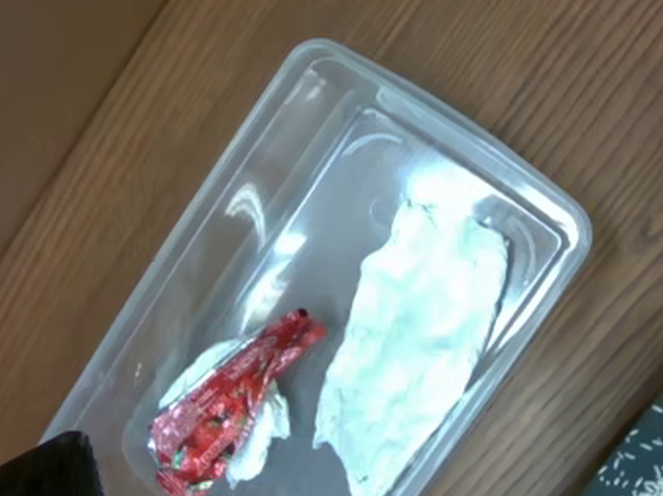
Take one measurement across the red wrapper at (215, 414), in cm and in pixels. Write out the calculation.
Real size ~ 13.7 cm
Edges: (159, 482), (303, 310)
Apparent size = sqrt((303 - 159)**2 + (482 - 310)**2) = 224 px
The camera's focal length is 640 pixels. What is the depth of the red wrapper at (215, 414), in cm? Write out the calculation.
Distance from the camera = focal length * real size / apparent size = 640 * 13.7 / 224 = 39.1 cm
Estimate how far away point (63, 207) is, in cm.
49.9
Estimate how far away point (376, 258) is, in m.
0.419
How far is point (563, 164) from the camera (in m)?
0.399
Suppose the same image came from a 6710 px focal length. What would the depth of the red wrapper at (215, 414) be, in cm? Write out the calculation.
Distance from the camera = focal length * real size / apparent size = 6710 * 13.7 / 224 = 410.4 cm
